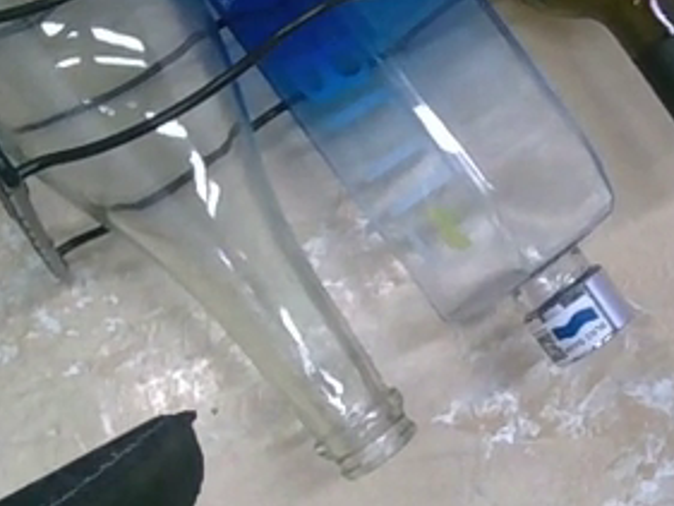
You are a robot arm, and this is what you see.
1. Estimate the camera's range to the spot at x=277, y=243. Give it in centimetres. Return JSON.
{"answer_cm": 34}
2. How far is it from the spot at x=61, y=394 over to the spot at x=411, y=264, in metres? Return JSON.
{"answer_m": 0.13}
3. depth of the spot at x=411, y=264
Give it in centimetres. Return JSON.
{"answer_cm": 36}
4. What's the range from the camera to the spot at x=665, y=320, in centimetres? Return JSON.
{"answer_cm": 42}
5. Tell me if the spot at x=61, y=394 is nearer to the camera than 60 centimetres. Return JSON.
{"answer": true}
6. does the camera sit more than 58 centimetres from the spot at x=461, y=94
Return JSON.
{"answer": false}
